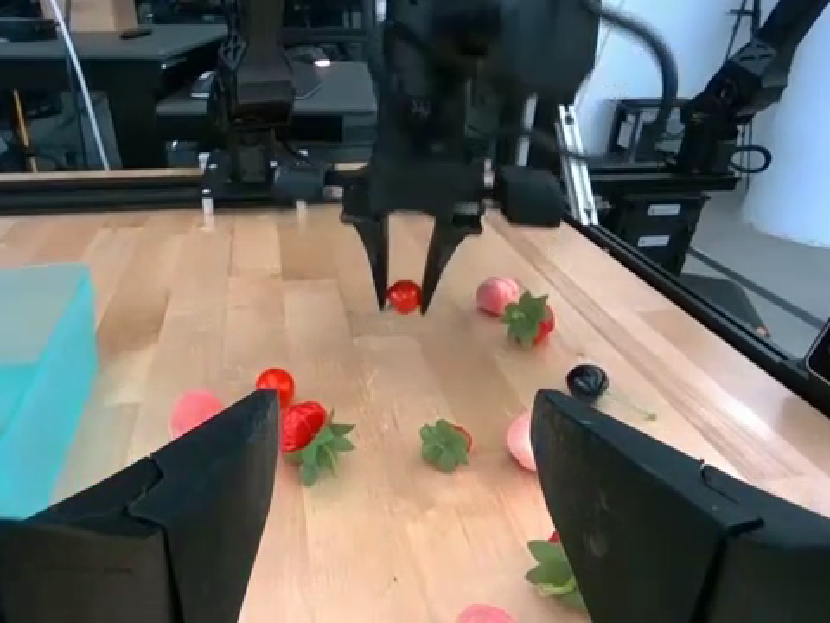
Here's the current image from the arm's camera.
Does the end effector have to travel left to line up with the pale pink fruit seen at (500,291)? No
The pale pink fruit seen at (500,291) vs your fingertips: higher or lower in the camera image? Higher
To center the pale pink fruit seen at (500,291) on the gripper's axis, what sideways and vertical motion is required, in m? 0.101m to the right; 0.076m down
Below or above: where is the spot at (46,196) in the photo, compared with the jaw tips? Above
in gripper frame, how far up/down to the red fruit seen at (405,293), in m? 0.064m down
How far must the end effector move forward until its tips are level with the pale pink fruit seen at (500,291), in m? 0.324m
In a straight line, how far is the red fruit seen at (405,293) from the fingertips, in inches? 11.4in
